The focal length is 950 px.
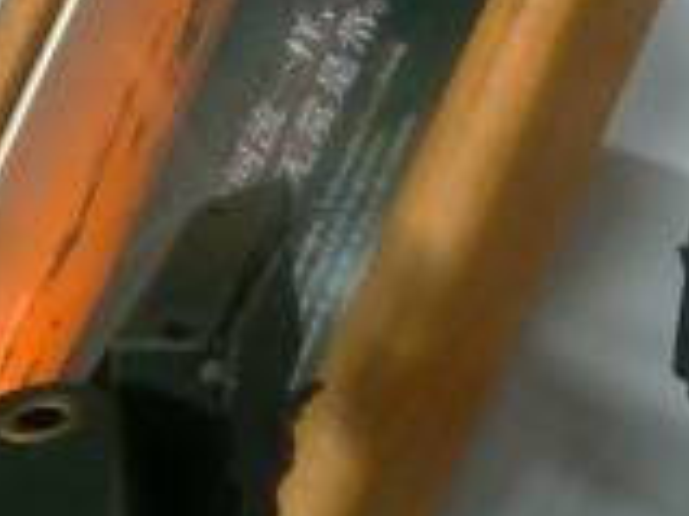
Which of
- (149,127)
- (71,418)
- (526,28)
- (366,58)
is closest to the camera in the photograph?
(71,418)

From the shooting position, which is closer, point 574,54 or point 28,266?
point 574,54

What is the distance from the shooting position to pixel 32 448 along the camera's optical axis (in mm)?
66

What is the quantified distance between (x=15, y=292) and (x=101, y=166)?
2.7 centimetres

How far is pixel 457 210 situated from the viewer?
11.2cm

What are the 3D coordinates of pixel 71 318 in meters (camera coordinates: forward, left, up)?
(0.157, 0.044, -0.010)

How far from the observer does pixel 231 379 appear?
7.2 centimetres

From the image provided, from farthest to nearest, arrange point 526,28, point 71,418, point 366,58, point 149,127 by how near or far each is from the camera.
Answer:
point 149,127
point 366,58
point 526,28
point 71,418

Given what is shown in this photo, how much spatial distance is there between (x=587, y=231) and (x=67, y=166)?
9.1 centimetres

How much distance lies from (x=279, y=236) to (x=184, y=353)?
2.3 centimetres

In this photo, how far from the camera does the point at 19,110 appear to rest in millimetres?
180

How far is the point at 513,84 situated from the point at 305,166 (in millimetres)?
33

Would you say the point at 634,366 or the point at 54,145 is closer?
the point at 634,366

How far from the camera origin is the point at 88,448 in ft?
0.215

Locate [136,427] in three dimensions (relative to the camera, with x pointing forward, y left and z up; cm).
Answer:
(7.3, 1.6, -1.3)

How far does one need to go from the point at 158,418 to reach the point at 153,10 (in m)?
0.107

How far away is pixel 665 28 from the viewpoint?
171 millimetres

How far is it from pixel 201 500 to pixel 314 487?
0.044 meters

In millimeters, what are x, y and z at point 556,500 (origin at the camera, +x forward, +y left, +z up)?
(142, -32, -36)

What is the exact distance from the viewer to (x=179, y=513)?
7.5 centimetres

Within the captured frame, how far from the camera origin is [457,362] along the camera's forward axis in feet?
0.389

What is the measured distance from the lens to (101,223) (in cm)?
15.9

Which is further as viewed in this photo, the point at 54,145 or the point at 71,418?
the point at 54,145
